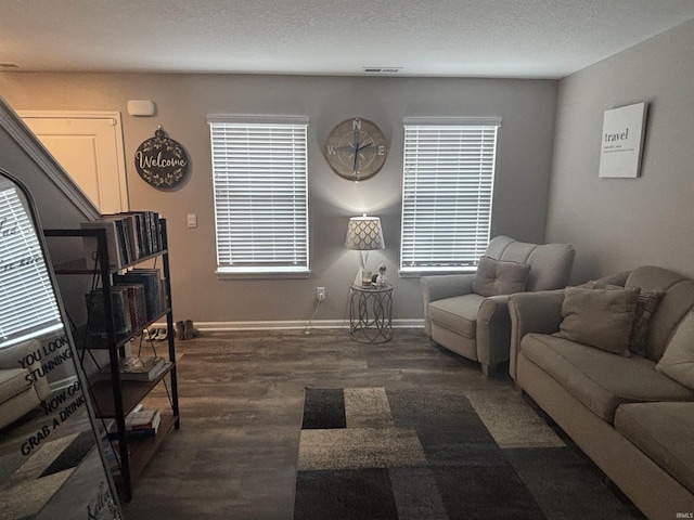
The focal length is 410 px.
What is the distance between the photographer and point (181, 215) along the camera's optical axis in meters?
4.02

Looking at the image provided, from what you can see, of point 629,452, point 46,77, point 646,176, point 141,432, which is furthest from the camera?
point 46,77

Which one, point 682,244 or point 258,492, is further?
point 682,244

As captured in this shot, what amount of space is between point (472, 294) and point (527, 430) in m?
1.52

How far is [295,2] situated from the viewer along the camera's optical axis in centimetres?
226

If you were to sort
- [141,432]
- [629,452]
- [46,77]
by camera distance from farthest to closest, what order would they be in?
[46,77], [141,432], [629,452]

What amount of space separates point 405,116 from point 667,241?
7.74 ft

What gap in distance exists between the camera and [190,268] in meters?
4.11

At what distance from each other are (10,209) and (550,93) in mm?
4313

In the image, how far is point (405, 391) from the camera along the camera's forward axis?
297cm

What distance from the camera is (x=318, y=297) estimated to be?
4219 mm

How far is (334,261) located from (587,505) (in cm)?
281

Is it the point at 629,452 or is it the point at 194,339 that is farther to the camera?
the point at 194,339

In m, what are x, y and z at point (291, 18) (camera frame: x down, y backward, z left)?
(-1.45, -2.48, 0.34)

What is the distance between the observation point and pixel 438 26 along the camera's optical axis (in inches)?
102

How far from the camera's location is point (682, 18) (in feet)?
8.20

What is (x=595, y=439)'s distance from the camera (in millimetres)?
2076

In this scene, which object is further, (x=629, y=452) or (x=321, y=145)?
(x=321, y=145)

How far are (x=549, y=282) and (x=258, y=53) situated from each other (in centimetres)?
291

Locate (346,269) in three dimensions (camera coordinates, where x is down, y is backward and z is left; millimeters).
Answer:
(94, -4199, 6)

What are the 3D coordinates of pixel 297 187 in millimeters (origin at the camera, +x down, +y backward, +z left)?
(-710, -4047, 486)

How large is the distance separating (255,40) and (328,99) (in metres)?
1.13

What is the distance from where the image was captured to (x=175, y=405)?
253cm
